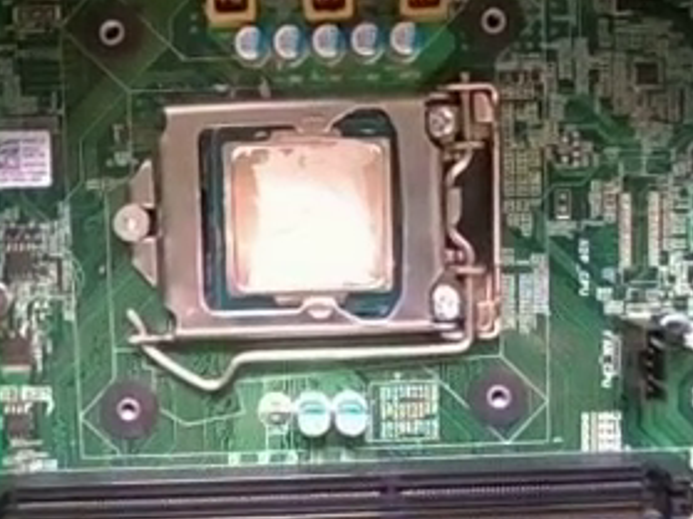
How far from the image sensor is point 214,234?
19.2 centimetres

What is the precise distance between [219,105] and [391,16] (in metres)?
0.038

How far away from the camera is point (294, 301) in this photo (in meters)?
0.193

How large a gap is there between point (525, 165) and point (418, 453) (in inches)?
2.44

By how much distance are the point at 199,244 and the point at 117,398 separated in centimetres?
3.6

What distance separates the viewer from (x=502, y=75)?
0.197 meters

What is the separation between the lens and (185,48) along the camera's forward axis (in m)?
0.192

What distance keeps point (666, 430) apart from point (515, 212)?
2.17 inches

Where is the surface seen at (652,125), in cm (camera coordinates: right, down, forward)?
(6.0, -2.7, 20.0)

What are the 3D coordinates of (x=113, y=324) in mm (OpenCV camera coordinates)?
(-47, 13, 195)

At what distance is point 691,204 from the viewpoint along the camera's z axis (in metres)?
0.202

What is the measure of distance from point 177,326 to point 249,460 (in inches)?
1.25

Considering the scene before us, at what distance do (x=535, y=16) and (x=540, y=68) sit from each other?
10 millimetres

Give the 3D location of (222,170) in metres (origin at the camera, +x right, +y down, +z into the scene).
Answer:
(-0.024, -0.017, 0.191)

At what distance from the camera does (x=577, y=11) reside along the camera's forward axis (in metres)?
0.198

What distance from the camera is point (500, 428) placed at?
20.2 centimetres

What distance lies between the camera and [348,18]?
19.2cm

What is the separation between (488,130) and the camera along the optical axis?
0.645ft
